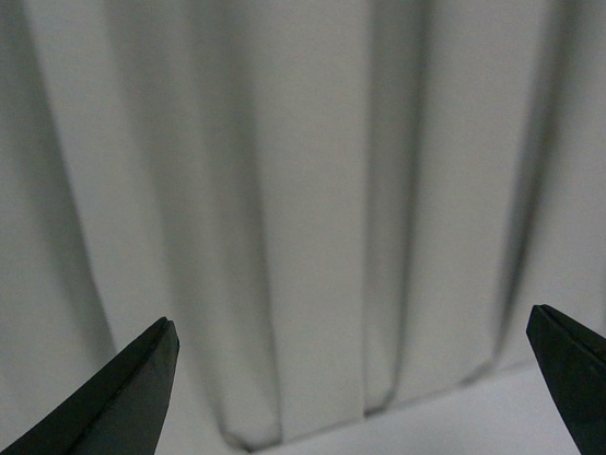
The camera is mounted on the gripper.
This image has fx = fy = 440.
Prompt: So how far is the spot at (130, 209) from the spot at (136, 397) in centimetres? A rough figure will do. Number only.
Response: 23

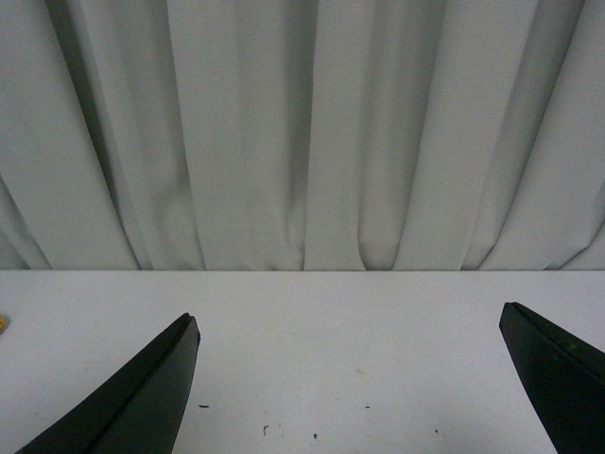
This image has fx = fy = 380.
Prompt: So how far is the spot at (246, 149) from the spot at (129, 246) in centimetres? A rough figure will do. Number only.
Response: 24

